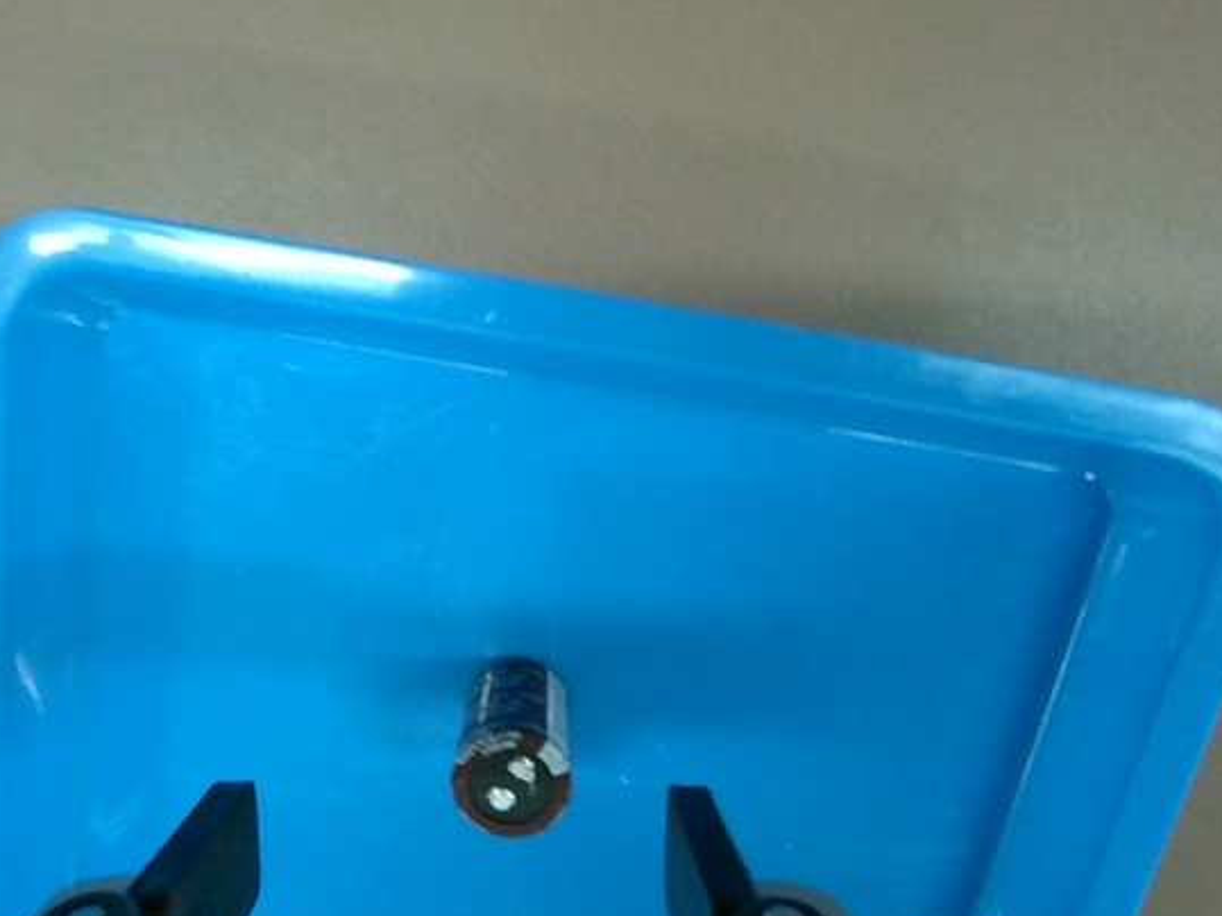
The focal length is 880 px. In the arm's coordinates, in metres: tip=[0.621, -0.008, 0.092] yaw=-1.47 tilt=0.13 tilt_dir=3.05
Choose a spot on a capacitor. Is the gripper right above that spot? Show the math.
Capacitor: pixel (513, 747)
Going straight down, the gripper lands at: (478, 721)
Offset right in the image ≈ 0.009 m
Offset up in the image ≈ -0.003 m
Image right, in the arm's axes = (cos(yaw), sin(yaw)) = (cos(-1.47), sin(-1.47)) = (0.101, -0.995)
Image up, in the arm's axes = (-sin(yaw), cos(yaw)) = (0.995, 0.101)
Move = offset right * image right + offset up * image up = 0.009 * (0.101, -0.995) + (-0.003) * (0.995, 0.101) = (-0.002, -0.009) m
Target = tip + move = (0.621, -0.008) + (-0.002, -0.009) = (0.619, -0.017) m
Distance to move = sqrt((-0.002)^2 + (-0.009)^2) = 0.009 m
Lined up (within 0.02 m)? 0.009 < 0.02, so yes
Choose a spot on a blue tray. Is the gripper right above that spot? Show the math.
Blue tray: pixel (239, 511)
Going straight down, the gripper lands at: (478, 721)
Offset right in the image ≈ -0.069 m
Offset up in the image ≈ 0.046 m
Image right, in the arm's axes = (cos(yaw), sin(yaw)) = (cos(-1.47), sin(-1.47)) = (0.101, -0.995)
Image up, in the arm's axes = (-sin(yaw), cos(yaw)) = (0.995, 0.101)
Move = offset right * image right + offset up * image up = -0.069 * (0.101, -0.995) + 0.046 * (0.995, 0.101) = (0.039, 0.073) m
Target = tip + move = (0.621, -0.008) + (0.039, 0.073) = (0.660, 0.065) m
Distance to move = sqrt(0.039^2 + 0.073^2) = 0.083 m
Lined up (within 0.02 m)? 0.083 >= 0.02, so no
